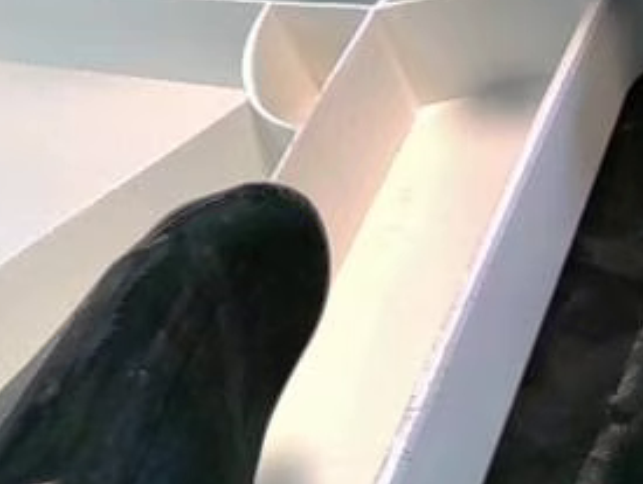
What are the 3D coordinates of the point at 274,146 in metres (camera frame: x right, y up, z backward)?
(-0.010, 0.022, -0.220)

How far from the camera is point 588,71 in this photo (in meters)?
0.185

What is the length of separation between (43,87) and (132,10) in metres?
0.050

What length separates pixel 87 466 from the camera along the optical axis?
0.214ft

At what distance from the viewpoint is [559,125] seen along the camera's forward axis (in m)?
0.176

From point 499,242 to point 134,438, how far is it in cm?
10.2

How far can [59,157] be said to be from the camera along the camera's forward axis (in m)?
0.279

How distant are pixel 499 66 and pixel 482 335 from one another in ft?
0.279

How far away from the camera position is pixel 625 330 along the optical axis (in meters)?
0.177

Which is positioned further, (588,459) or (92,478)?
(588,459)

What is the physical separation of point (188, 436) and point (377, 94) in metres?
0.157

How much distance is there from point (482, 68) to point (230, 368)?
15.8cm

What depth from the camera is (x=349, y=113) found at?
0.213 meters

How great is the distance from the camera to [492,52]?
219 mm

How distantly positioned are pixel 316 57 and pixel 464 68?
0.121 ft

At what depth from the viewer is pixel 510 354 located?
0.565 ft

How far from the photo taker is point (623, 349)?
175mm

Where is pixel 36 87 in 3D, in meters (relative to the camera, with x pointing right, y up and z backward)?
(-0.086, 0.048, -0.307)

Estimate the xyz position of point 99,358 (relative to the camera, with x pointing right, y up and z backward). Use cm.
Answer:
(-1.5, -0.8, -7.2)
